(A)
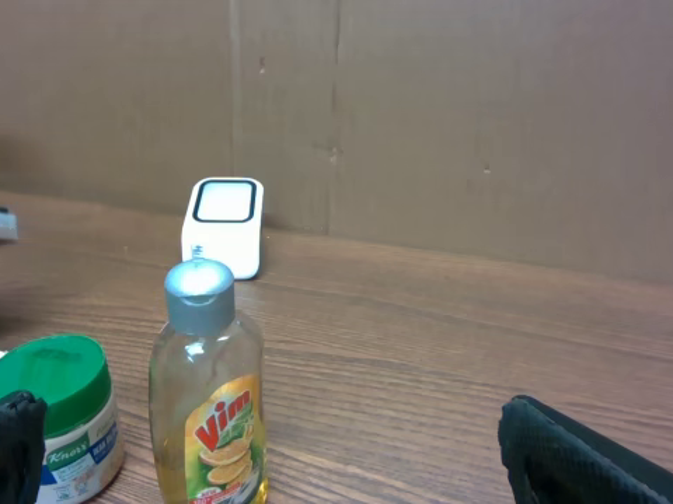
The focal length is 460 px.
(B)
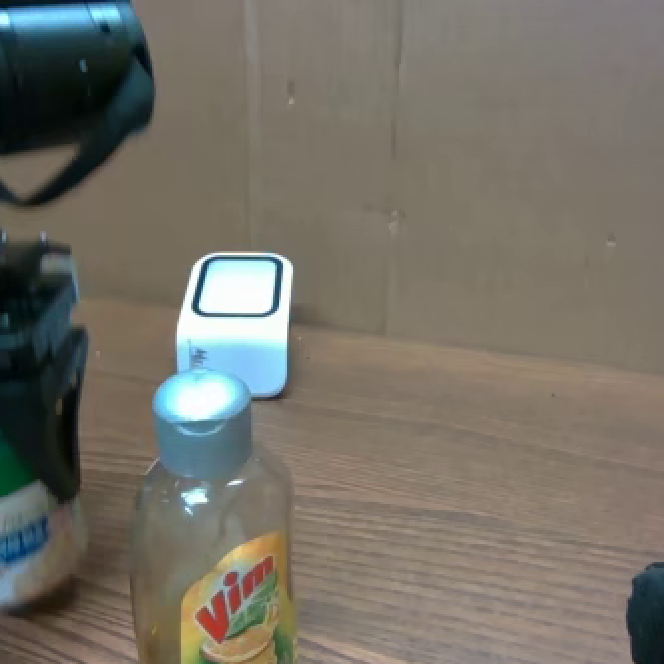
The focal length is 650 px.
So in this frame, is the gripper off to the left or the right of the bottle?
right

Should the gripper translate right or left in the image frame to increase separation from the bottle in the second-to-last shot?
right

